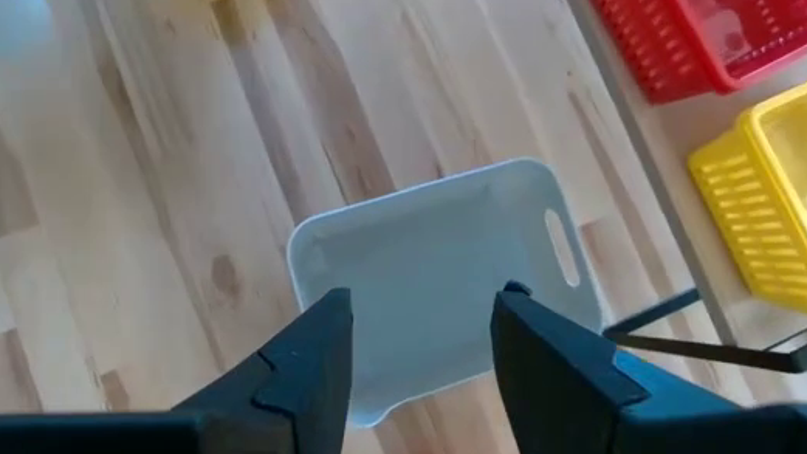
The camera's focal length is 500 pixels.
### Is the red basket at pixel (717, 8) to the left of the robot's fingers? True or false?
False

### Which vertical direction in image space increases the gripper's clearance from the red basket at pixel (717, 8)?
Down

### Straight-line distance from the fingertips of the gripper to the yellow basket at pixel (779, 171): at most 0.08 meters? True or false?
False

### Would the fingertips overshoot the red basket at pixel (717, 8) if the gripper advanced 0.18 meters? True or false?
False

